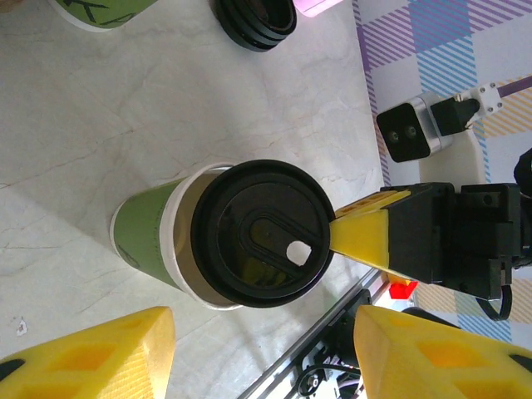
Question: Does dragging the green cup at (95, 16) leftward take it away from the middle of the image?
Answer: yes

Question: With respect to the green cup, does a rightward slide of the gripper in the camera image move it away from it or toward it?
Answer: away from it

